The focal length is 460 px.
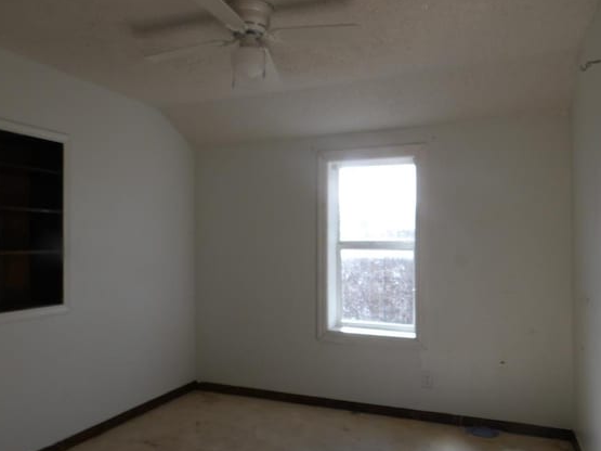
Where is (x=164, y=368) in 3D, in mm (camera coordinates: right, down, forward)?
(-1178, 1229, 3920)

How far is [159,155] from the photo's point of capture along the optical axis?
3.93m

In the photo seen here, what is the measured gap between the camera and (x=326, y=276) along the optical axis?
3.91 m

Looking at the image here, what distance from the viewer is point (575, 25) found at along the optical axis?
2480 millimetres

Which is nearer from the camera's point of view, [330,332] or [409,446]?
[409,446]

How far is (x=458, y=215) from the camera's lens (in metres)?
3.53

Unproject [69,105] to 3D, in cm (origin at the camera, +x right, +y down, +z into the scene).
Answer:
(-157, -81, 310)

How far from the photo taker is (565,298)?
3275mm

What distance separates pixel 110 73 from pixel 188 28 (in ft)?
3.07

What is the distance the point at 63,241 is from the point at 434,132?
2805 millimetres

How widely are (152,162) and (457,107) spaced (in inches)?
96.0

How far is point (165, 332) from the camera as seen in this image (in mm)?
3954

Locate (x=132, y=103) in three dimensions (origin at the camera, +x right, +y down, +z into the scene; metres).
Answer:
(-1.33, -0.96, 3.64)

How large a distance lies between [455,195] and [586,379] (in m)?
1.47

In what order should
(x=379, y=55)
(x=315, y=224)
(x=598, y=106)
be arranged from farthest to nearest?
(x=315, y=224)
(x=379, y=55)
(x=598, y=106)

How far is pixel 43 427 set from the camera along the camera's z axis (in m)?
2.85

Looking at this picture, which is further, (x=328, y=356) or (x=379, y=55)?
(x=328, y=356)

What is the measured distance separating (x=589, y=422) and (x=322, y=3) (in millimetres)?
2647

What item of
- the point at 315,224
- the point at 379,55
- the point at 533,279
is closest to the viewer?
the point at 379,55

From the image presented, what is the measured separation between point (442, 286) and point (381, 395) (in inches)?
39.2

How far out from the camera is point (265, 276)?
13.5 feet

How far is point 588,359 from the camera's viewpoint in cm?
264

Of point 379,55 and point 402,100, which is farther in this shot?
point 402,100
